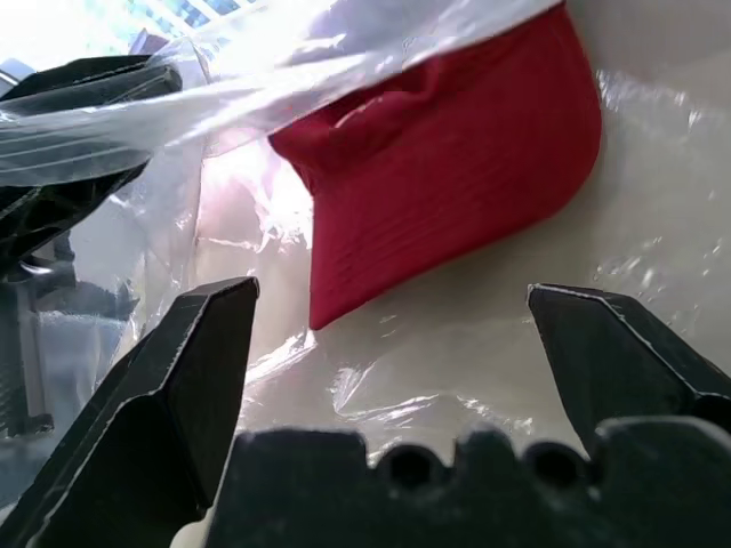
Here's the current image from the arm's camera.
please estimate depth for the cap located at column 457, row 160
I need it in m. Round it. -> Roughly 0.15 m.
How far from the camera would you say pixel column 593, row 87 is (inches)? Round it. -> Roughly 6 in.
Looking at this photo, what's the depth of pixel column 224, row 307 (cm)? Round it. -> Roughly 8 cm.
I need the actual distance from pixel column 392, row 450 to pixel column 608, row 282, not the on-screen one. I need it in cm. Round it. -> Roughly 9 cm.
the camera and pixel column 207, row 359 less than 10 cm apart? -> Yep.
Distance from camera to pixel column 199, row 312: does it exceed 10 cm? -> Nope.
